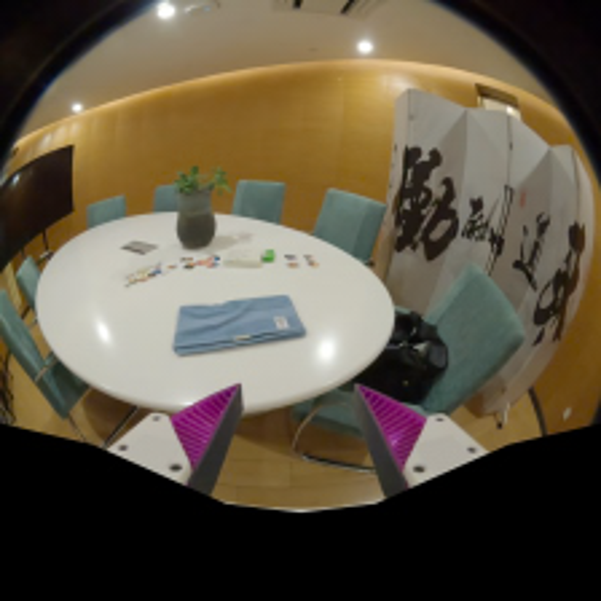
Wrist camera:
* **the surface at (242, 178) z-depth:** 2.86 m.
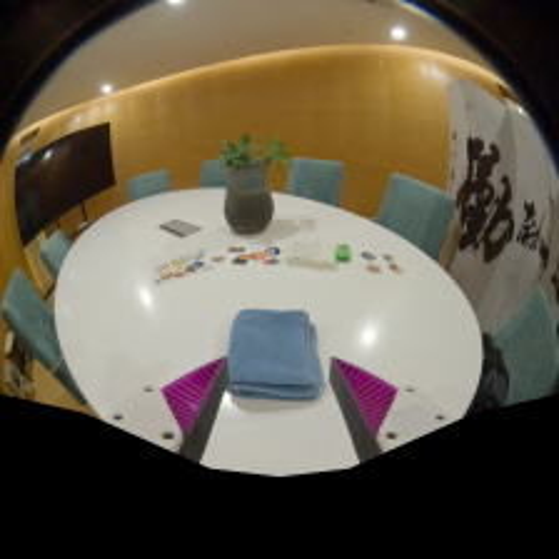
* **the surface at (178, 128) z-depth:** 2.59 m.
